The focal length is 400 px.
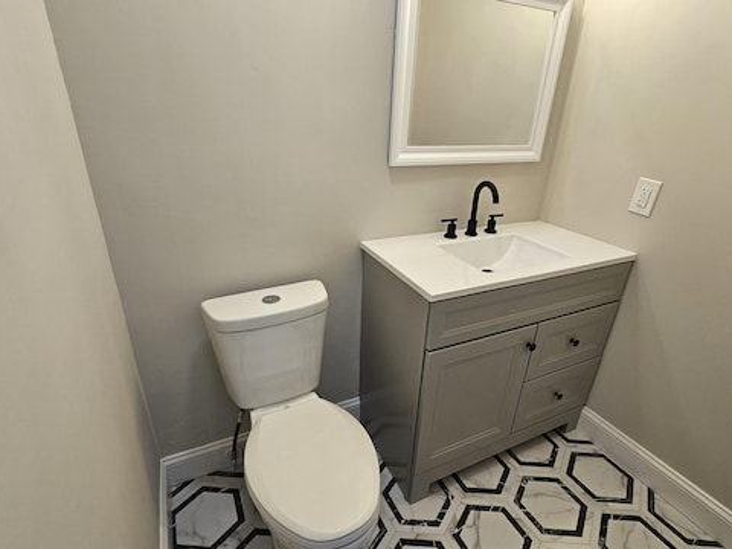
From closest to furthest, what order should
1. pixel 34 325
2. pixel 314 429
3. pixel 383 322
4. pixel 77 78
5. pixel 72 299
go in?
pixel 34 325 → pixel 72 299 → pixel 77 78 → pixel 314 429 → pixel 383 322

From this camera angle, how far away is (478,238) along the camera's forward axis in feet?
5.07

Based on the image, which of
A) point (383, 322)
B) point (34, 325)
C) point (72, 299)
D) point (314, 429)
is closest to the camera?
point (34, 325)

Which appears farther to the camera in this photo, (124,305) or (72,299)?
(124,305)

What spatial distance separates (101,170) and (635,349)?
6.07 ft

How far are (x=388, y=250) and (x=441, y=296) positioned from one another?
351 mm

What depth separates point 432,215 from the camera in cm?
154

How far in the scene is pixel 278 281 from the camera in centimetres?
138

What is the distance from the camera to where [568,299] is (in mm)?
1349

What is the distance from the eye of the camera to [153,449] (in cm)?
136

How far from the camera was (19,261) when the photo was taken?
56cm

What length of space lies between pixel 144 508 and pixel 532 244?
153 centimetres

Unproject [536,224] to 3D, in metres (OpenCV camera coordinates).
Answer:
(0.76, -0.22, 1.74)

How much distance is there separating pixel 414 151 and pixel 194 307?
2.96ft

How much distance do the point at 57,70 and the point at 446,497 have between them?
1711 mm

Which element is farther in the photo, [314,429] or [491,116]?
[491,116]

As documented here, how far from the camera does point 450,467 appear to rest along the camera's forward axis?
1438 mm

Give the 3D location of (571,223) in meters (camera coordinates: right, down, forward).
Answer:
(0.87, -0.22, 1.64)

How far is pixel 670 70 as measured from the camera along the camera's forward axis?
4.01 feet

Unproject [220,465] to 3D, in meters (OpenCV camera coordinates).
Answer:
(-0.56, 0.74, 1.57)

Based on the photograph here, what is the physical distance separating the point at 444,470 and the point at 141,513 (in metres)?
0.95

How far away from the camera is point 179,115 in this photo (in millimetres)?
1086

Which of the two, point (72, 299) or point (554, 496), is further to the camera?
point (554, 496)
